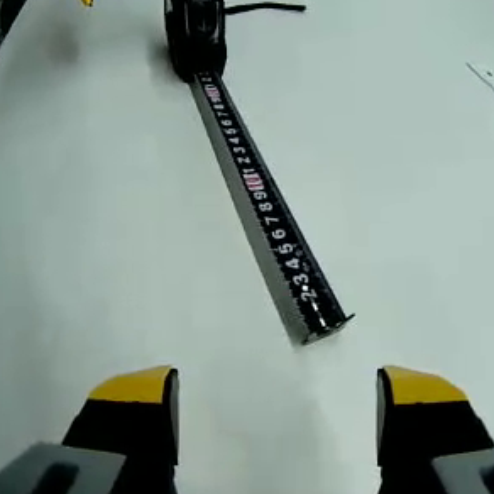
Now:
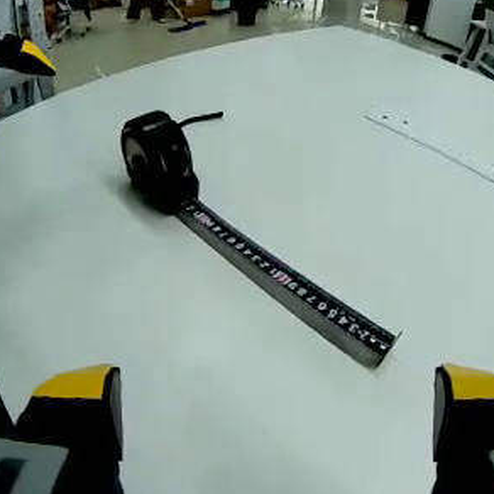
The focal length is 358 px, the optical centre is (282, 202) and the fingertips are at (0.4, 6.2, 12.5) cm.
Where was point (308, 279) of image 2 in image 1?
[281, 195]
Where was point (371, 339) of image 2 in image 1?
[314, 305]
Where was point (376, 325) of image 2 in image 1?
[330, 290]
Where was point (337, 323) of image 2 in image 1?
[283, 266]
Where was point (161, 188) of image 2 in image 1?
[183, 49]
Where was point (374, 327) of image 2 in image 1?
[327, 291]
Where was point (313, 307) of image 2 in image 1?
[267, 233]
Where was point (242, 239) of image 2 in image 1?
[239, 126]
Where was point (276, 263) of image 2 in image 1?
[259, 163]
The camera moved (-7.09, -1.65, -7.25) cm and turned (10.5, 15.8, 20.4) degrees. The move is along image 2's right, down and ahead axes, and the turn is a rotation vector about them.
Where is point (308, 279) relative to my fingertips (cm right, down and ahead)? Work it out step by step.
In image 1: (281, 195)
Lens distortion: small
Corrected for the turn = (281, 195) rotated by (-10.5, -15.8, -20.4) degrees = (190, 280)
Shift in x = 190 - 308 = -118 px
Pixels from centre = 190 - 282 = -92 px
Depth = (focal length * move right - pixels from centre * move ahead) / shift = (358 * (-7.09) - (-92) * (-7.25)) / (-118) = (-2538.22 - 667) / (-118) = -3205.22 / (-118) = 27.2 cm
Right of the camera: about 2.0 cm
Down from the camera: about 6.0 cm
From the fingertips = (right, down, depth) - fingertips = (2.0, 6.0, 27.2) - (0.4, 6.2, 12.5) = (1.6, -0.2, 14.7) cm
If I closed now, would that point be between the fingertips? no
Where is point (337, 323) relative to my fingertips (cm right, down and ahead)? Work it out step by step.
In image 1: (283, 266)
Lens distortion: small
Corrected for the turn = (283, 266) rotated by (-10.5, -15.8, -20.4) degrees = (218, 352)
Shift in x = 218 - 337 = -119 px
Pixels from centre = 218 - 282 = -64 px
Depth = (focal length * move right - pixels from centre * move ahead) / shift = (358 * (-7.09) - (-64) * (-7.25)) / (-119) = (-2538.22 - 464) / (-119) = -3002.22 / (-119) = 25.2 cm
Right of the camera: about 4.1 cm
Down from the camera: about 9.0 cm
From the fingertips = (right, down, depth) - fingertips = (4.1, 9.0, 25.2) - (0.4, 6.2, 12.5) = (3.7, 2.8, 12.7) cm
If I closed now, would that point be between the fingertips? no
